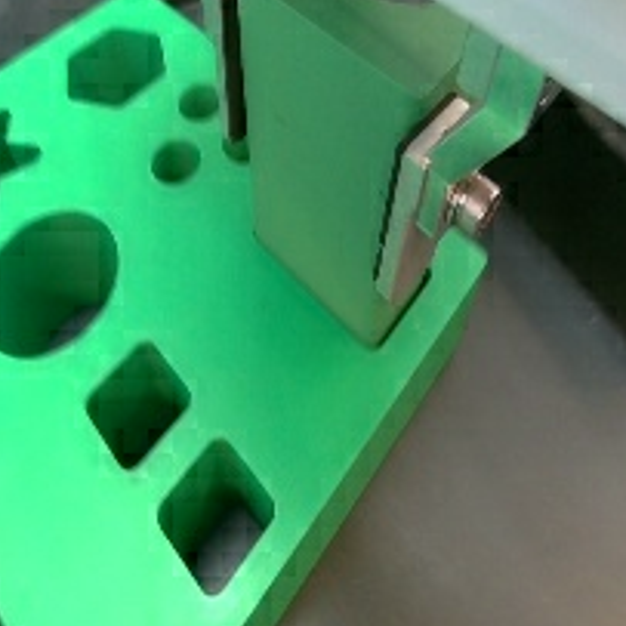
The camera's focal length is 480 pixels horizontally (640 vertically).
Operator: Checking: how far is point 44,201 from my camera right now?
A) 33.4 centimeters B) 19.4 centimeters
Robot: B
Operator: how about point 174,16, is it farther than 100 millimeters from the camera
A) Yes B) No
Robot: A
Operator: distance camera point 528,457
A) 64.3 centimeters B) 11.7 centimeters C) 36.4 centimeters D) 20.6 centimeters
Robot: D
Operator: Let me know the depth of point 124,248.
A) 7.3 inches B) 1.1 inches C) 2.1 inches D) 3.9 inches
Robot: A
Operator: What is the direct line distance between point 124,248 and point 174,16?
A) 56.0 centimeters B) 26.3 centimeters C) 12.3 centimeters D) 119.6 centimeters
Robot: C
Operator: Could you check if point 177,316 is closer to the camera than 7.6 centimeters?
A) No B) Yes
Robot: A
